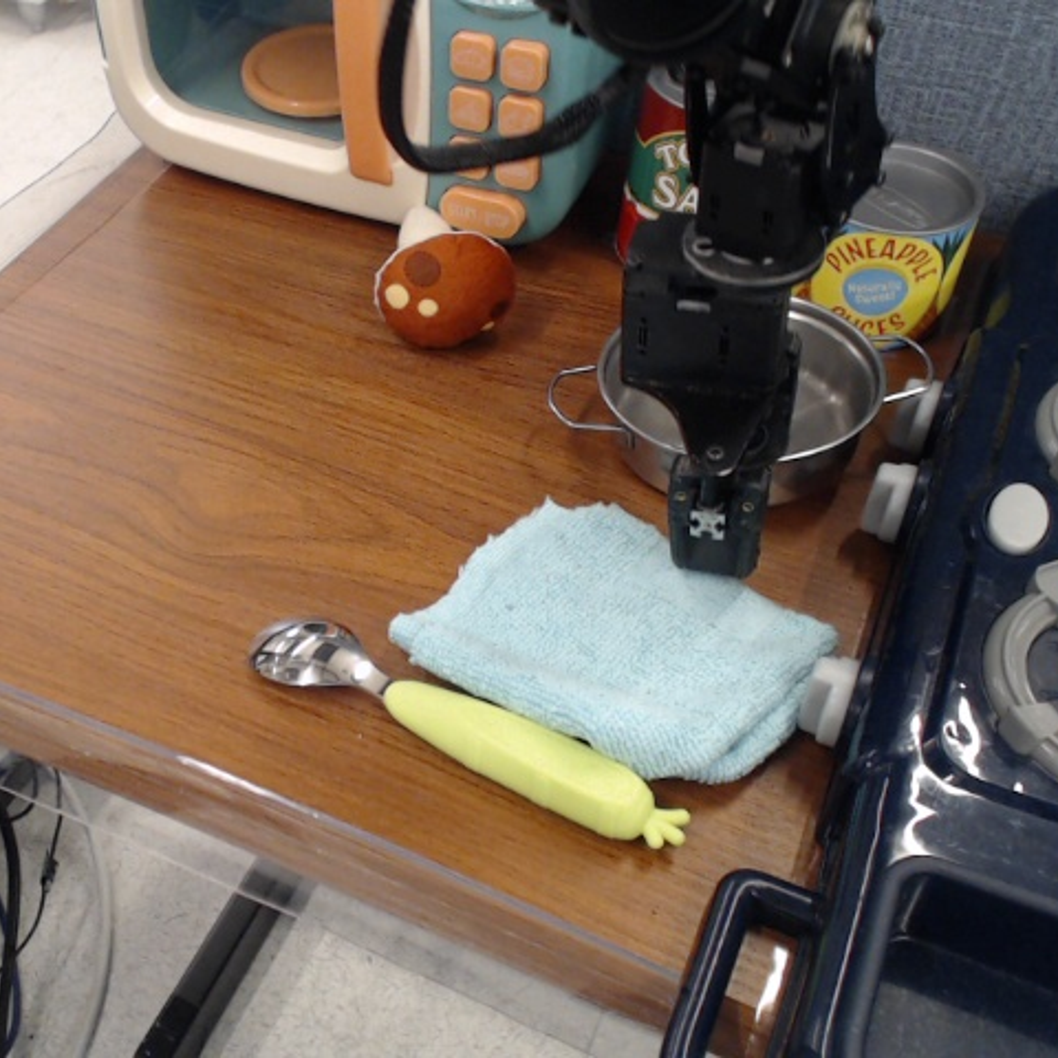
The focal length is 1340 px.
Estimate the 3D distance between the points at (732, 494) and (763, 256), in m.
0.07
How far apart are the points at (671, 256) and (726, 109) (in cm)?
4.4
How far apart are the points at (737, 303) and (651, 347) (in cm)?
3.1
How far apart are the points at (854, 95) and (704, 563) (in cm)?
15.8
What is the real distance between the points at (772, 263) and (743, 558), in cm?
9.8
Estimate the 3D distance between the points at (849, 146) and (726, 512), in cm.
10.8
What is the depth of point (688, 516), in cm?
41.7
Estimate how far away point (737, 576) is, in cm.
43.5
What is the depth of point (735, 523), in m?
0.41
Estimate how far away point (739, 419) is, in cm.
40.1
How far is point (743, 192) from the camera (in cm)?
36.6
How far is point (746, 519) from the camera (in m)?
0.41
